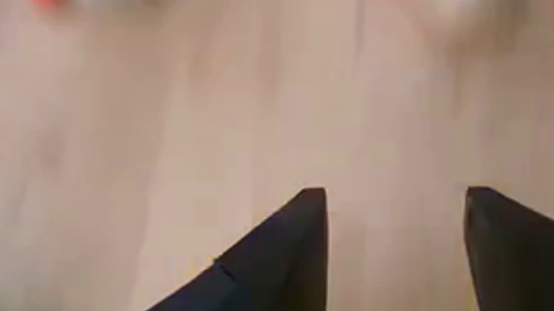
range to the spot at pixel [216, 149] - 26.5 cm
direct distance the spot at pixel [507, 100]–the spot at pixel [189, 29] - 15.0 cm
the spot at pixel [533, 277] distance to camera - 7.4 cm
the spot at pixel [435, 169] z-depth - 24.1 cm
the spot at pixel [408, 8] camera depth - 26.0 cm
farther object (the spot at pixel [189, 29] | the spot at pixel [507, 100]) - The spot at pixel [189, 29]
the spot at pixel [118, 134] camera depth - 27.7 cm
